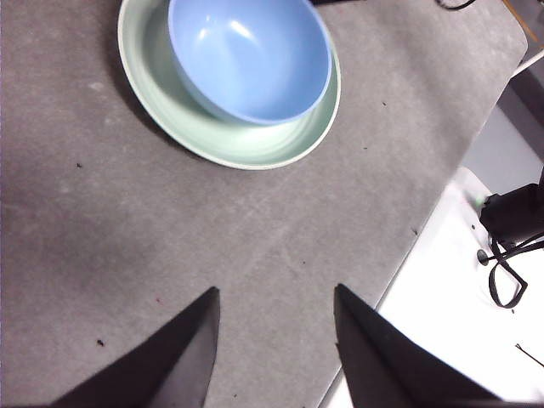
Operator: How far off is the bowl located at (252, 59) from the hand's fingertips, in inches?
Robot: 12.4
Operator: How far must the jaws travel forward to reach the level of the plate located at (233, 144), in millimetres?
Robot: 232
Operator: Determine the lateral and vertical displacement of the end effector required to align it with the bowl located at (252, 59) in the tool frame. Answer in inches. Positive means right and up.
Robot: -1.1, 2.8
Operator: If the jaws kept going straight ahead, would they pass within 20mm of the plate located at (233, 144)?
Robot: no
